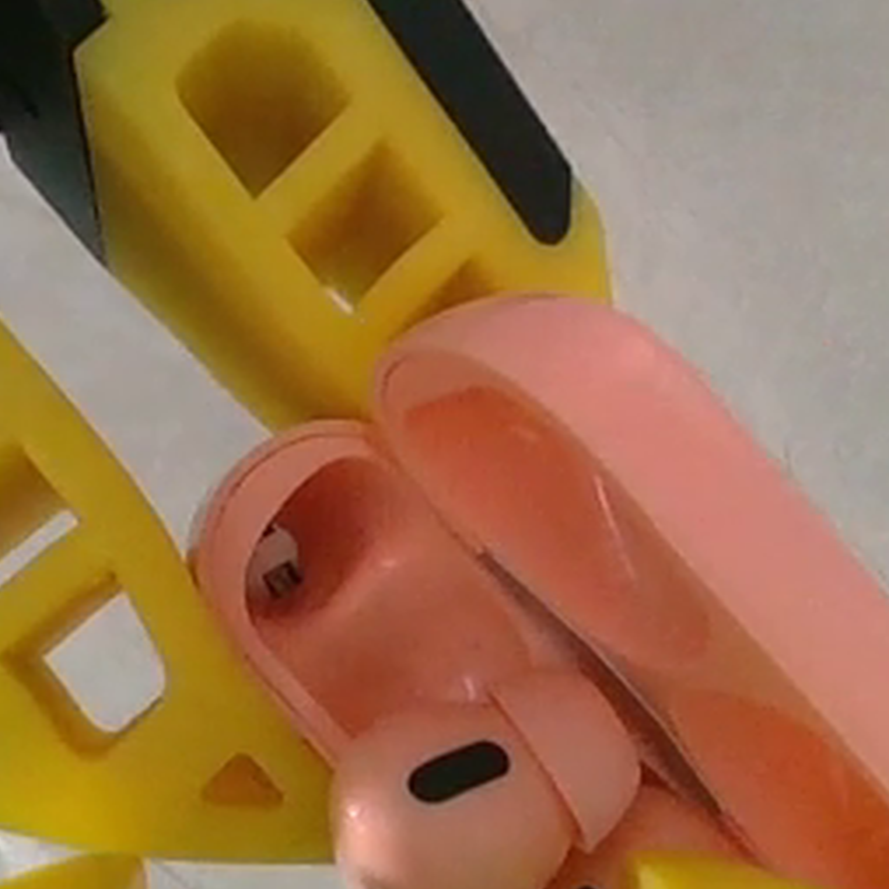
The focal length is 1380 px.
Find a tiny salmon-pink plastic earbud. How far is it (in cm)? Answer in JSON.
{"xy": [463, 803], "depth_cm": 9.0}
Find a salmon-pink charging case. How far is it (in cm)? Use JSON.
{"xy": [551, 491], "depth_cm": 9.5}
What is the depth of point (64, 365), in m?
0.369
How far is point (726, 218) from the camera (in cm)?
36.3
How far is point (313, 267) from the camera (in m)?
0.103
